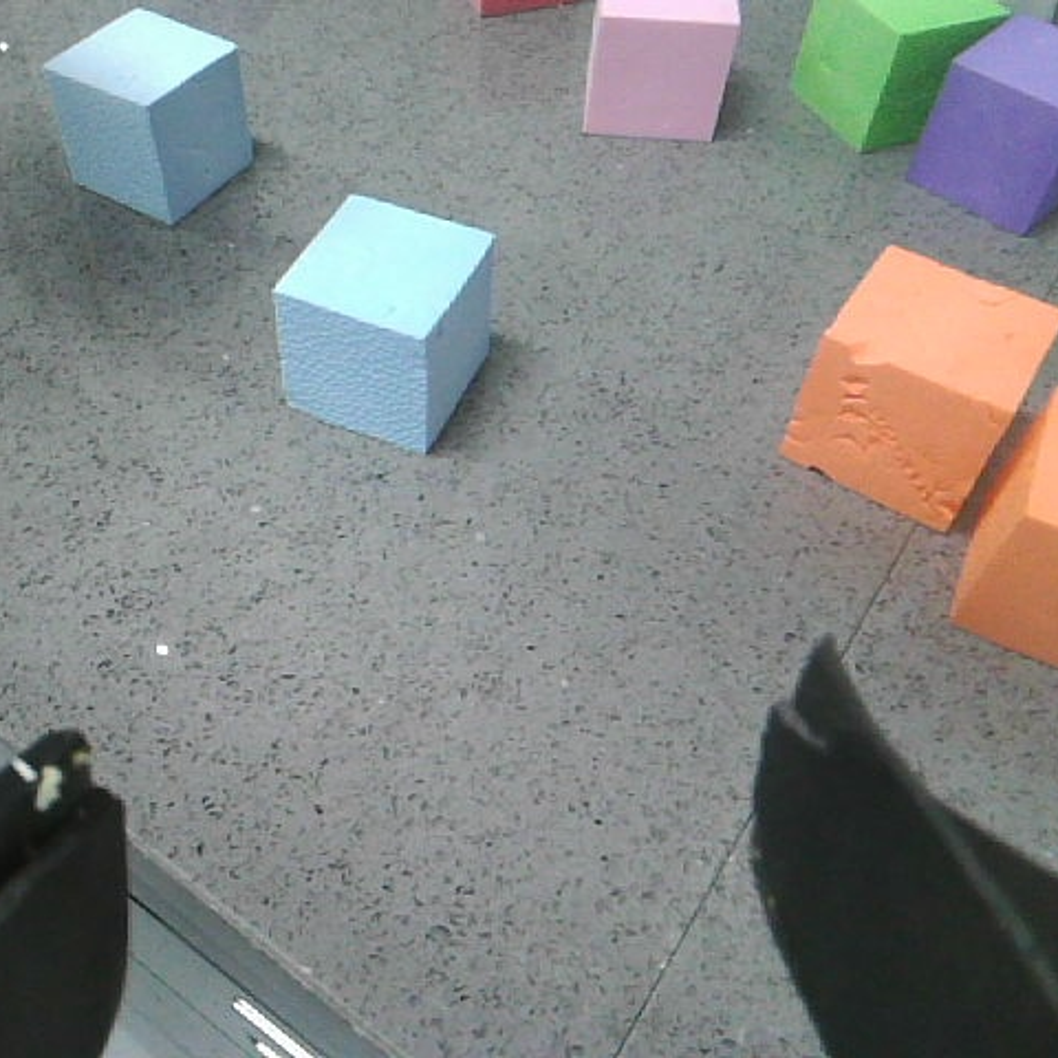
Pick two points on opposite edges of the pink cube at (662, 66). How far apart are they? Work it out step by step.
Physical span: about 6.3 cm
Opposite edges: (590, 61), (729, 72)
Apparent span = sqrt((729 - 590)^2 + (72 - 61)^2) = 139 px
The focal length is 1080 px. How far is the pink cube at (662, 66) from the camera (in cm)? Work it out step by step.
Distance = focal length * physical span / apparent span = 1080 * 6.3 / 139 = 48.9 cm
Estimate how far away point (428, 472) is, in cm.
39.9
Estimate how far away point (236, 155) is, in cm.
50.9
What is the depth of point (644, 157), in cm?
52.3
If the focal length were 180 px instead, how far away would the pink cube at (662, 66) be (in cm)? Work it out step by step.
Distance = focal length * physical span / apparent span = 180 * 6.3 / 139 = 8.2 cm
